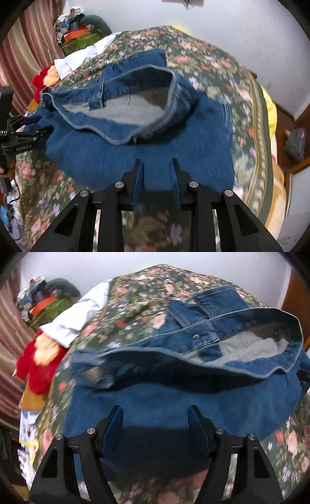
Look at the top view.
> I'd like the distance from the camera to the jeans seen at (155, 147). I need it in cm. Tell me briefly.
The camera sees the jeans seen at (155, 147) at a depth of 16.3 centimeters.
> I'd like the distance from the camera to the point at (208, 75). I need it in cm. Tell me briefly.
The camera sees the point at (208, 75) at a depth of 25.9 centimeters.
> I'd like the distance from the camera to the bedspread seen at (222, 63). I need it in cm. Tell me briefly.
The camera sees the bedspread seen at (222, 63) at a depth of 32.4 centimeters.
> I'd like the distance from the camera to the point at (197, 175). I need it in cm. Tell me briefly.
The camera sees the point at (197, 175) at a depth of 13.3 centimeters.
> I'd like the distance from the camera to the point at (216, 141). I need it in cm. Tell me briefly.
The camera sees the point at (216, 141) at a depth of 15.2 centimeters.
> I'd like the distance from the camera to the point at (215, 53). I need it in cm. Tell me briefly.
The camera sees the point at (215, 53) at a depth of 38.7 centimeters.
